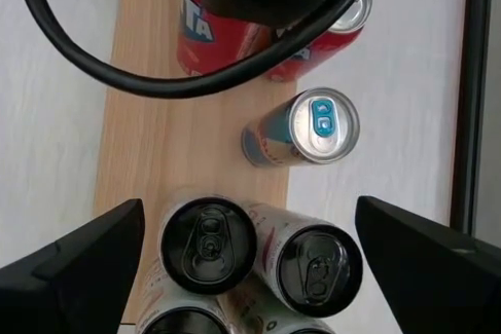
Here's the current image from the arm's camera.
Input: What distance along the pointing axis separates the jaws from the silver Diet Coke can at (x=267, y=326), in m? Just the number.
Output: 0.058
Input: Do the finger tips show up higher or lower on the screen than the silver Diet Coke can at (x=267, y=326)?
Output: Higher.
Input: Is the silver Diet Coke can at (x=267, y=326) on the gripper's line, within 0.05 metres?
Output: No.
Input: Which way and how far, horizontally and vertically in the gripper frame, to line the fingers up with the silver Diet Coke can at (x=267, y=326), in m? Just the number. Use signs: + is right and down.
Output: [0.021, 0.108]
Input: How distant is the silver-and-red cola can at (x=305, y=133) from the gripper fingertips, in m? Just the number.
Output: 0.126
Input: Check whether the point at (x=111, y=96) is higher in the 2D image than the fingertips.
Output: Yes.
